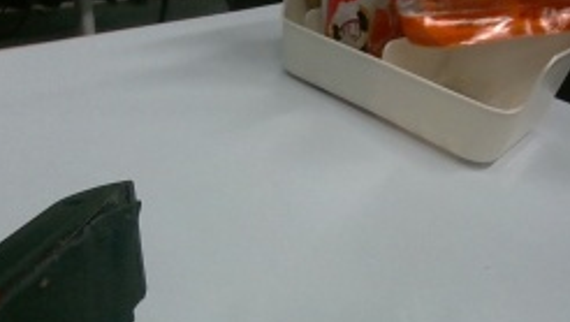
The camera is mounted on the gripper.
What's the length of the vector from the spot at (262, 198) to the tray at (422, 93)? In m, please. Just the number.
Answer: 0.15
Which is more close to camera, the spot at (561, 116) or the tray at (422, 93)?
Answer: tray at (422, 93)
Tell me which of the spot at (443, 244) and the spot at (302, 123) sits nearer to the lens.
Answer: spot at (443, 244)
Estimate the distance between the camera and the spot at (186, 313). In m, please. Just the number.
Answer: 0.23
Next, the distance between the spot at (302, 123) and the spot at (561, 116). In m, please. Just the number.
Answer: 0.27
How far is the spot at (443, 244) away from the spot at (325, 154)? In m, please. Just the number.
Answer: 0.11
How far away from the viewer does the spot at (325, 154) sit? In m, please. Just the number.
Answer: 0.36
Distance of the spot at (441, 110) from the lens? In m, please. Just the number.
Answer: 0.37
